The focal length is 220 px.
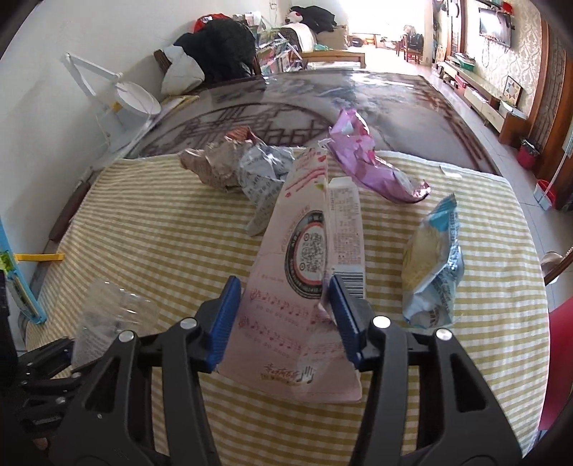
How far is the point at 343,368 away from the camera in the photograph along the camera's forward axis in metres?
0.088

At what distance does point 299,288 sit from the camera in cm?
10.2

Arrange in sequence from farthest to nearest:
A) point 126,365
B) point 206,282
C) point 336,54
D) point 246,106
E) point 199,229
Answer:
point 336,54, point 246,106, point 199,229, point 206,282, point 126,365

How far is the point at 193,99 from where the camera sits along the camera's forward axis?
0.509 m

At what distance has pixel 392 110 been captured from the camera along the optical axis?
300 mm

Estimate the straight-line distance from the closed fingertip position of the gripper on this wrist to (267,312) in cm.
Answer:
2.7

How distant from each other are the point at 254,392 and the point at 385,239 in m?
0.155

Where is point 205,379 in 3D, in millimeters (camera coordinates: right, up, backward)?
(-58, -113, -124)

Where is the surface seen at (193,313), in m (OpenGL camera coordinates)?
(-0.075, -0.072, -0.158)

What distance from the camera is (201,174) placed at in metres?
0.204

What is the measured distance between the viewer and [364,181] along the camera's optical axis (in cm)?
19.0

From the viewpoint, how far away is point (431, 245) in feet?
0.375

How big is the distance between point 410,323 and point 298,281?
83 mm

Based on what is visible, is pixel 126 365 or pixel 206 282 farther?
pixel 206 282

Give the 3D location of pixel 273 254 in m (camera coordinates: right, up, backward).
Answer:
(-0.006, -0.016, -0.116)

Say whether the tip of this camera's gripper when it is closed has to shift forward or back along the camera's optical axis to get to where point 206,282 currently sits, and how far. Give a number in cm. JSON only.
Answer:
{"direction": "forward", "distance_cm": 4.5}

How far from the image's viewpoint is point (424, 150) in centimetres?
23.0

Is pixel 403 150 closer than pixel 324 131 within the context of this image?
Yes

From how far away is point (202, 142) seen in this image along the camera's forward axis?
32.7cm

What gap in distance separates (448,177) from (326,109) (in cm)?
22.3

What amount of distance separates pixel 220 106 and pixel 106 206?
315 millimetres

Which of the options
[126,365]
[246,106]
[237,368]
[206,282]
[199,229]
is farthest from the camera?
[246,106]

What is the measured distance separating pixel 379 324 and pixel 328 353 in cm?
3.5

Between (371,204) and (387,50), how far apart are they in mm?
5290

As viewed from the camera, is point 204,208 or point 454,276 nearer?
point 454,276

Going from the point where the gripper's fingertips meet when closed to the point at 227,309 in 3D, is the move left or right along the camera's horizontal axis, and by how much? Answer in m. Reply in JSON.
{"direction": "left", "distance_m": 0.027}

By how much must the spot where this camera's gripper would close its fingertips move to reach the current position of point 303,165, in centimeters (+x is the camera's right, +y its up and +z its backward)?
(1.0, 7.3, -0.2)
